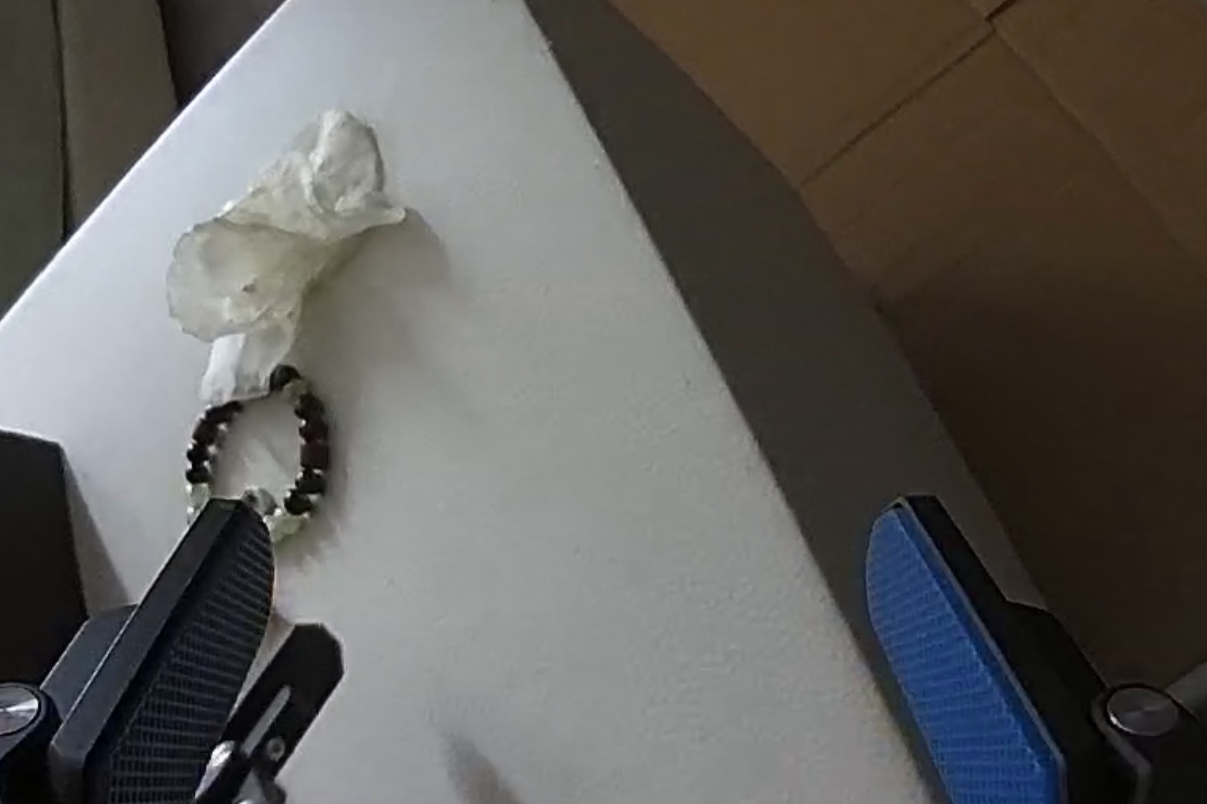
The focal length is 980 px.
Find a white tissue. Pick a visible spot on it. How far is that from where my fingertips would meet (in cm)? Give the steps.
Where the fingertips would meet: at (568, 529), depth ≈ 12.9 cm
White tissue: at (245, 273), depth ≈ 28.8 cm
Ahead = object depth − fingertip depth = 28.8 − 12.9 = 15.9 cm
Right of the fingertips ≈ -9.7 cm
Down from the fingertips ≈ -3.2 cm
Distance = √(ahead² + right² + down²) = √(15.9² + (-9.7)² + (-3.2)²) = 18.9 cm
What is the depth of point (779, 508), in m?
0.193
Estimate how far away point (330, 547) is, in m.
0.265
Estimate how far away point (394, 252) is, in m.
0.282
